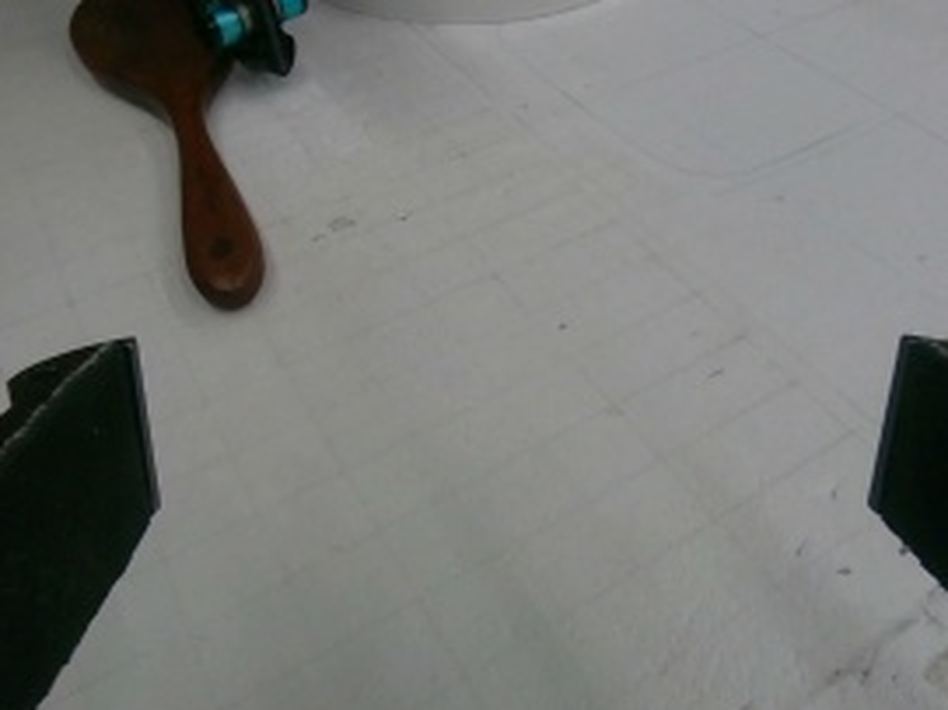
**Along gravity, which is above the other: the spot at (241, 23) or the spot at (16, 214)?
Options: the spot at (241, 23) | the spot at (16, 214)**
the spot at (241, 23)

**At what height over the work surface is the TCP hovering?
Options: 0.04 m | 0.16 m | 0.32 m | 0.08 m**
0.08 m

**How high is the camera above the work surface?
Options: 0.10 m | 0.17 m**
0.17 m

